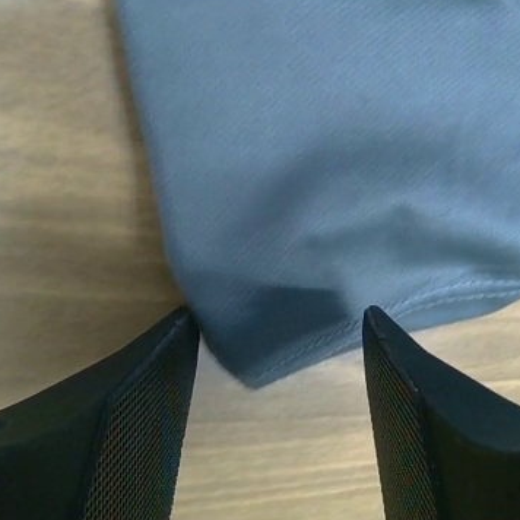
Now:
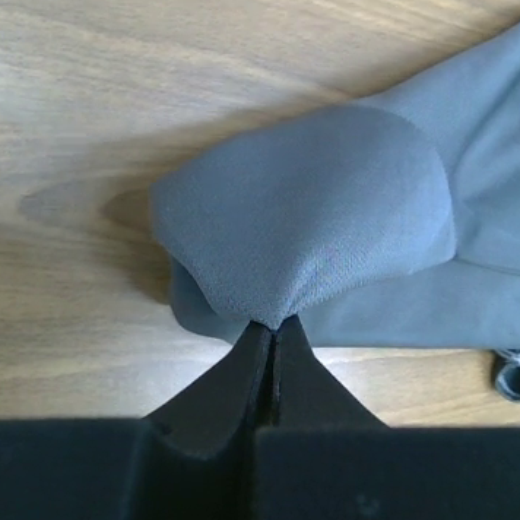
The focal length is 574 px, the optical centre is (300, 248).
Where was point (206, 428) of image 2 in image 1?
on the gripper
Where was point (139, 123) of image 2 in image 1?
out of view
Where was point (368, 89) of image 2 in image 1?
out of view
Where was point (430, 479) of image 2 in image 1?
on the gripper
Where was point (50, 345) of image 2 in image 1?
out of view
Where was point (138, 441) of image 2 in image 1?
on the gripper
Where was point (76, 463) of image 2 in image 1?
on the gripper
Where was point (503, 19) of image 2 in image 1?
out of view
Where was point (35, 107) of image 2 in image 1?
out of view
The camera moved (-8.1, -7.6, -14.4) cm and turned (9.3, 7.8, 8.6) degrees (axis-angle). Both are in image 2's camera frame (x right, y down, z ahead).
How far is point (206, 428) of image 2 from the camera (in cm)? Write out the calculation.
In image 1: it moves with the camera, so can't triangulate
Depth by eye ≈ 7.4 cm
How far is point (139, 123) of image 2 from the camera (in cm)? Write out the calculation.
In image 1: out of view, so can't triangulate
Depth by eye ≈ 20.3 cm
